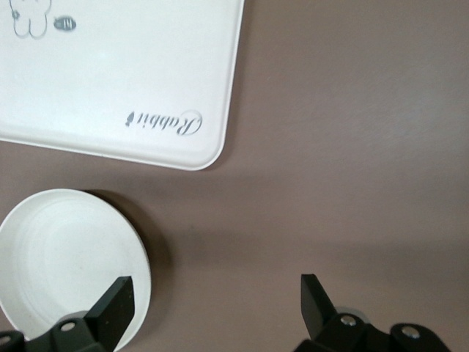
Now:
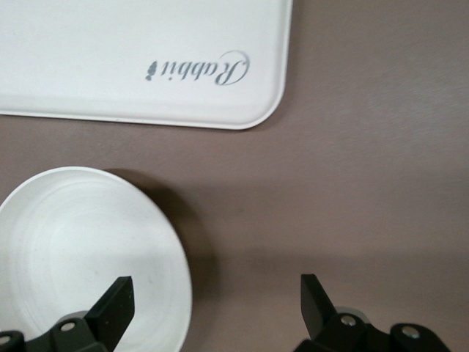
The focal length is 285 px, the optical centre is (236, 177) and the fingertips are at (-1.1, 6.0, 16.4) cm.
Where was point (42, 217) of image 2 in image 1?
[40, 222]
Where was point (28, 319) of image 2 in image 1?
[25, 301]
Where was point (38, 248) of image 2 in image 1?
[35, 246]
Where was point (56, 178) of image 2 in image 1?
[51, 196]
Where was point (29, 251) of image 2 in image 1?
[28, 249]
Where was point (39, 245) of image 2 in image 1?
[36, 244]
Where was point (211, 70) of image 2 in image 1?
[174, 123]
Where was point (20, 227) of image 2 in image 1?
[22, 229]
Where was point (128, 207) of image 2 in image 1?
[107, 219]
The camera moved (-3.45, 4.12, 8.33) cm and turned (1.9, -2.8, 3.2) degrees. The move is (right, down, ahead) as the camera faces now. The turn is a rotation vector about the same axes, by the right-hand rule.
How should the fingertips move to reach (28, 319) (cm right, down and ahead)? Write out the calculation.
Match in image 1: (25, 301)
Lens distortion: small
With the camera's turn undone = (25, 301) rotated by (-1.9, 2.8, -3.2) degrees = (50, 319)
Parallax in x = 50 - 28 = 22 px
Pixels from centre = 50 - 236 = -186 px
Depth = (focal length * move right - pixels from centre * move ahead) / parallax = (285 * (-3.45) - (-186) * 8.33) / 22 = (-983.25 - (-1549.38)) / 22 = 566.13 / 22 = 25.7 cm
Right of the camera ≈ -19.0 cm
Down from the camera ≈ 12.9 cm
Offset = (right, down, depth) - fingertips = (-19.0, 12.9, 25.7) - (-1.1, 6.0, 16.4) = (-17.9, 6.9, 9.3) cm
Between the fingers? no
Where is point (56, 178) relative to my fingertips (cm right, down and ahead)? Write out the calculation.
Match in image 1: (51, 196)
Lens distortion: small
With the camera's turn undone = (51, 196) rotated by (-1.9, 2.8, -3.2) degrees = (71, 214)
Parallax in y = 214 - 178 = 36 px
Pixels from centre = 214 - 177 = 37 px
Depth = (focal length * move down - pixels from centre * move ahead) / parallax = (285 * 4.12 - 37 * 8.33) / 36 = (1174.2 - 308.21) / 36 = 865.99 / 36 = 24.1 cm
Right of the camera ≈ -15.4 cm
Down from the camera ≈ 0.1 cm
Offset = (right, down, depth) - fingertips = (-15.4, 0.1, 24.1) - (-1.1, 6.0, 16.4) = (-14.3, -5.9, 7.7) cm
Between the fingers? no
